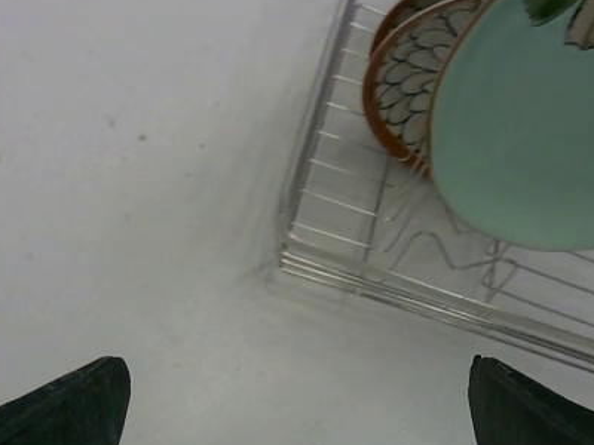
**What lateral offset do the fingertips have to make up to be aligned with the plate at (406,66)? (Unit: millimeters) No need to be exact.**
67 millimeters right

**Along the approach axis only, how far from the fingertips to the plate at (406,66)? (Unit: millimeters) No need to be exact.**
306 millimeters

